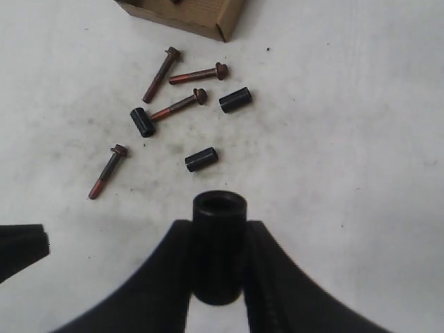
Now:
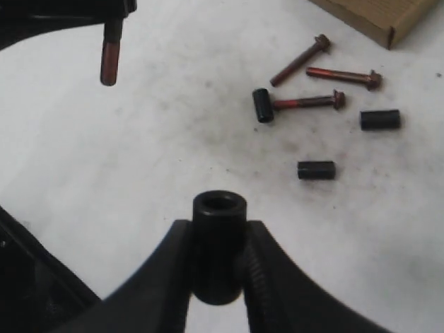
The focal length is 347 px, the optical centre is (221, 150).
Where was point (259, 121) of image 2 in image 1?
[144, 136]
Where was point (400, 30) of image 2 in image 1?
[225, 24]
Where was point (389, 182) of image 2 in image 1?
[259, 147]
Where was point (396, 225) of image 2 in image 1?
[276, 179]
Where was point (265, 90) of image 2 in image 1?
[140, 108]
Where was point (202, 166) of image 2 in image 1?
[108, 195]
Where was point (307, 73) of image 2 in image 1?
[170, 82]
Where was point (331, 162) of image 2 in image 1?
[211, 148]
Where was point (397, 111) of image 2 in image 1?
[245, 88]
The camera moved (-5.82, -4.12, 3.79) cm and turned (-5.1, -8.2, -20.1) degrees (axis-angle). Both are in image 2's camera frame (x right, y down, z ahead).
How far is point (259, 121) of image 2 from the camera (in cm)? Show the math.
Same point in image 1: (144, 136)
Lens distortion: small
With the camera's turn undone = (144, 136) rotated by (5.1, 8.2, 20.1) degrees = (208, 89)
Shift in x = 208 − 259 = -51 px
Pixels from centre = 208 − 221 = -13 px
Depth = (focal length × move right − pixels from centre × move ahead) / shift = (347 × (-5.82) − (-13) × 3.79) / (-51) = (-2019.54 − (-49.27)) / (-51) = -1970.27 / (-51) = 38.6 cm
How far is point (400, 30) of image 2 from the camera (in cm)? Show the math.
Same point in image 1: (225, 24)
Lens distortion: small
With the camera's turn undone = (225, 24) rotated by (5.1, 8.2, 20.1) degrees = (327, 4)
Shift in x = 327 − 400 = -73 px
Pixels from centre = 327 − 221 = 106 px
Depth = (focal length × move right − pixels from centre × move ahead) / shift = (347 × (-5.82) − 106 × 3.79) / (-73) = (-2019.54 − 401.74) / (-73) = -2421.28 / (-73) = 33.2 cm
